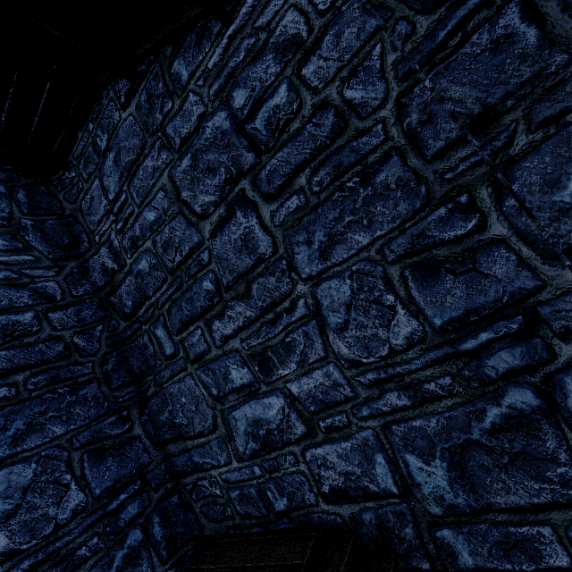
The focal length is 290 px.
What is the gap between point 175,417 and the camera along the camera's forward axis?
3883 mm

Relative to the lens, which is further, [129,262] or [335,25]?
[129,262]

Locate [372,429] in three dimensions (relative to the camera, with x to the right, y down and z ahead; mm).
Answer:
(743, 1235, 2463)

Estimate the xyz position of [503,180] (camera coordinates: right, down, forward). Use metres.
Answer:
(1.38, -0.67, 1.81)

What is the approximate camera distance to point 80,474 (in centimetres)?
327

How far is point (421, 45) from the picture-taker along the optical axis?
1.95 metres

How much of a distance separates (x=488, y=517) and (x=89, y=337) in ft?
15.7

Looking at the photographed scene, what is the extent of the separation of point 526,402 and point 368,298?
1222 mm

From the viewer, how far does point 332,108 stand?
2.31m

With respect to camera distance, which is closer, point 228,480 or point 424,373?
point 424,373

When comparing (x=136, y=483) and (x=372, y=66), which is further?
(x=136, y=483)

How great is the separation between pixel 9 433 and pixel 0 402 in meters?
0.34

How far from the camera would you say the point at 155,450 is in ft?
12.7

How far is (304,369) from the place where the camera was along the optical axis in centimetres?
274

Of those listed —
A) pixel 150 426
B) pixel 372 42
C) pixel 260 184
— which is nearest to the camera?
pixel 372 42

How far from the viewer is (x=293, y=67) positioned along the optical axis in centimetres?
244

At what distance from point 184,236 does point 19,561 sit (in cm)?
348

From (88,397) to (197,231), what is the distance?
2.60m

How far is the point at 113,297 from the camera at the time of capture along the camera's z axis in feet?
14.0

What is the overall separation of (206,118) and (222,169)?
57 centimetres

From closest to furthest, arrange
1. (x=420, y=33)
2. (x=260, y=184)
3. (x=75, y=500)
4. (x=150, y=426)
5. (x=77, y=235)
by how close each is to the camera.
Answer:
(x=420, y=33) → (x=260, y=184) → (x=75, y=500) → (x=150, y=426) → (x=77, y=235)

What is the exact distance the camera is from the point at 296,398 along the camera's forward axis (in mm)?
2830

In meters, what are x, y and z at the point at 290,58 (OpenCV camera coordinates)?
(0.03, -1.94, 2.45)
